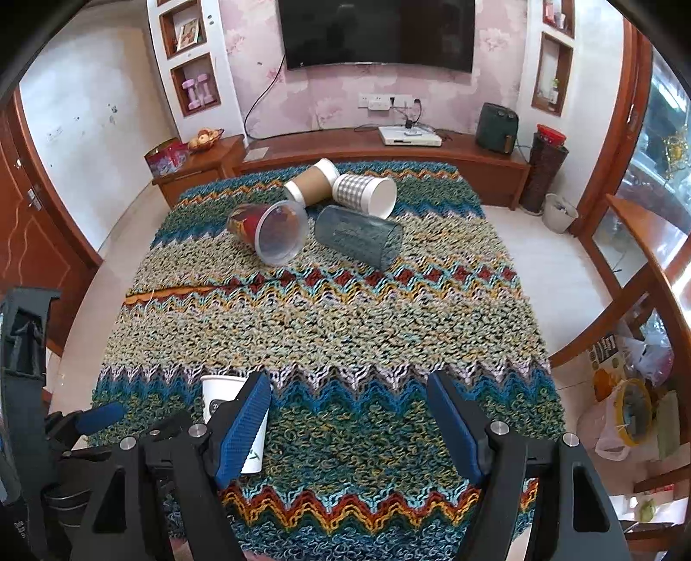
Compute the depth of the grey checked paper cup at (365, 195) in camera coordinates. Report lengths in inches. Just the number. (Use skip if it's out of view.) 14.2
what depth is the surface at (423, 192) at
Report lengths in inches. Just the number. 17.8
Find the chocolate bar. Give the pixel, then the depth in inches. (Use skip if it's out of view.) skip
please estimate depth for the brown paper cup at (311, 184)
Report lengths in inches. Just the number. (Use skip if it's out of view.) 15.7
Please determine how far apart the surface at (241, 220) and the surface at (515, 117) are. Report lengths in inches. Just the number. 64.3
